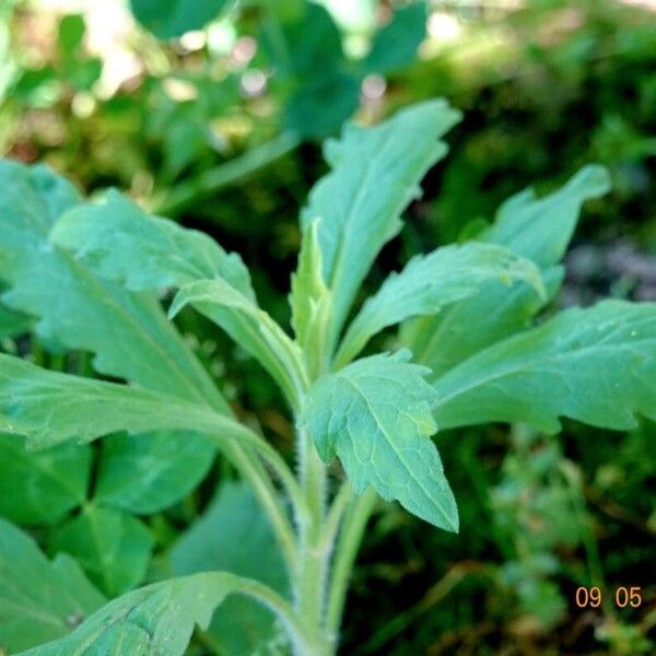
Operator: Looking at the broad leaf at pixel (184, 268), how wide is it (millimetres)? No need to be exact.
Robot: 15
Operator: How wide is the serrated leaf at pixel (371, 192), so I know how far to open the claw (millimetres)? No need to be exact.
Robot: 18
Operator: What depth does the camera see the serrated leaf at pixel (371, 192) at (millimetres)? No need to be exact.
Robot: 288
